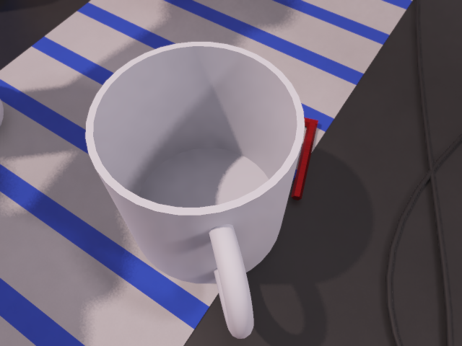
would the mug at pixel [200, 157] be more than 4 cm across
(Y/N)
Y.
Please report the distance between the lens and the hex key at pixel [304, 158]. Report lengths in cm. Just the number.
25.2
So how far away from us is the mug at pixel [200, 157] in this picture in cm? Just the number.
25.5
